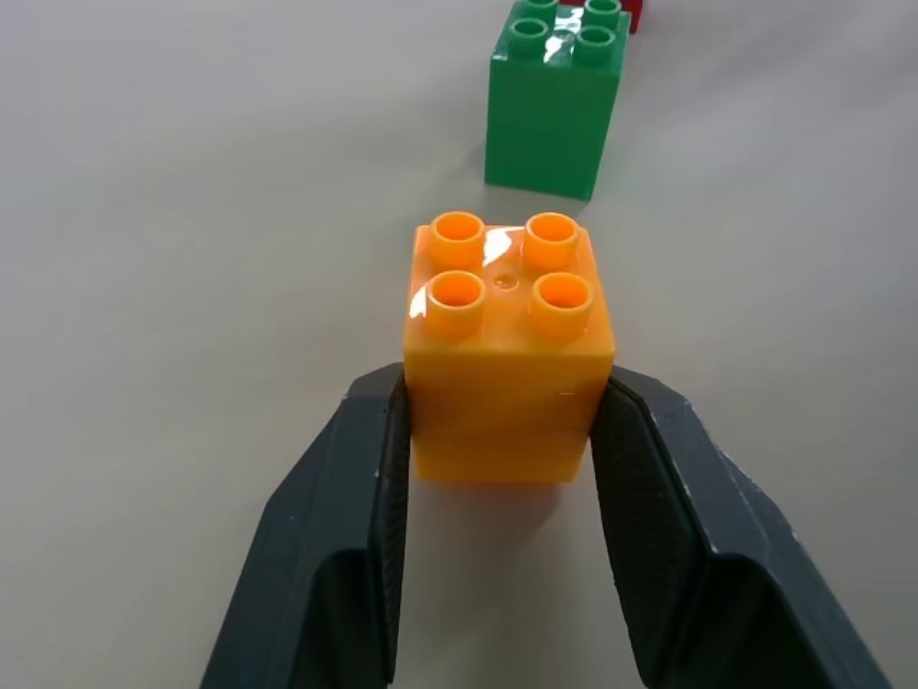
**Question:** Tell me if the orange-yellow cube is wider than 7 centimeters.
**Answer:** no

